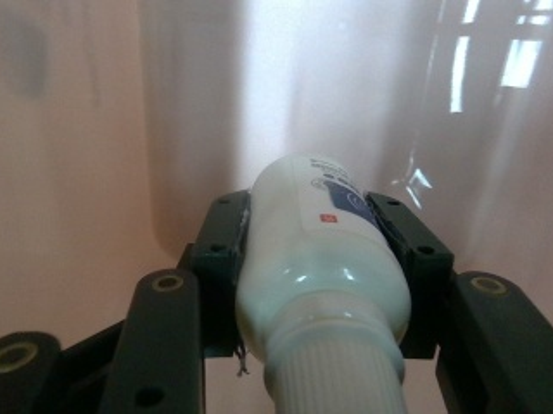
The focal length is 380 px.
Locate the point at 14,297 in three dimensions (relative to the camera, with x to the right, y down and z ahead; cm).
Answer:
(-12.9, 4.5, 18.1)

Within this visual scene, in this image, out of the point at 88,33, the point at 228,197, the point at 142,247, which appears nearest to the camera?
the point at 228,197

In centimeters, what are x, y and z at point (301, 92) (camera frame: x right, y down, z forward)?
(0.9, -4.2, 13.9)

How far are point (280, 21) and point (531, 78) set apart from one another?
0.09 meters

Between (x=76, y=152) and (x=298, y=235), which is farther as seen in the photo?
(x=76, y=152)

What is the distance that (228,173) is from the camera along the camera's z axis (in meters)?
0.15

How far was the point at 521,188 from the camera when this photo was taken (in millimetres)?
152

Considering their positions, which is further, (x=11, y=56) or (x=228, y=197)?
(x=11, y=56)

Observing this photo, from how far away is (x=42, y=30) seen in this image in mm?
131

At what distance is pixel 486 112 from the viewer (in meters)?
0.14

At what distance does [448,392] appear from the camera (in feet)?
0.23

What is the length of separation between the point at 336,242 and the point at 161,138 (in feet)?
0.33

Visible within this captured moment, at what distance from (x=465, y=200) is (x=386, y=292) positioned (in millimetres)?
106

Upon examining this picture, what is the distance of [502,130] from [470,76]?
0.98 inches

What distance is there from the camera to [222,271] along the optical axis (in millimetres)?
75

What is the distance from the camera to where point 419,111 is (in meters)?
0.14

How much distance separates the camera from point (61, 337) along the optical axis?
0.19m

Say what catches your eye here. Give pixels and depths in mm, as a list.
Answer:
- pink inner wall [31, 173]: 153 mm
- white bottle [317, 259]: 68 mm
